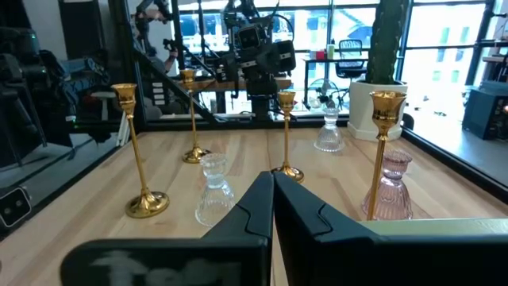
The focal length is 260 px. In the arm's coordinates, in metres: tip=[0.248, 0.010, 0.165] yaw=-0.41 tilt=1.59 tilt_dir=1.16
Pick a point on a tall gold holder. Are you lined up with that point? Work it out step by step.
Tall gold holder: at (148, 203)
Spot straight below the gripper: below the image
Gap right in the image ≈ -0.185 m
Gap up in the image ≈ 0.250 m
Image right, in the arm's axes = (cos(yaw), sin(yaw)) = (cos(-0.41), sin(-0.41)) = (0.917, -0.399)
Image up, in the arm's axes = (-sin(yaw), cos(yaw)) = (0.399, 0.917)
Move = gap right × image right + gap up × image up = -0.185 × (0.917, -0.399) + 0.250 × (0.399, 0.917) = (-0.070, 0.303) m
Target = tip + move = (0.248, 0.010) + (-0.070, 0.303) = (0.178, 0.313) m
Length of the move = √((-0.070)² + 0.303²) = 0.311 m
Lined up (within 0.02 m)? 0.311 ≥ 0.02, so no
